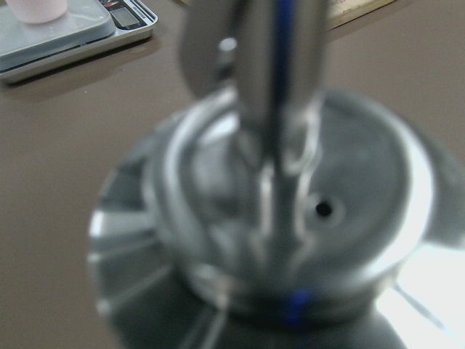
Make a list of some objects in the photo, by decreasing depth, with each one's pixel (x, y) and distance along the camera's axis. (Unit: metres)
- silver digital kitchen scale: [88, 28], 0.371 m
- silver metal kettle: [280, 209], 0.171 m

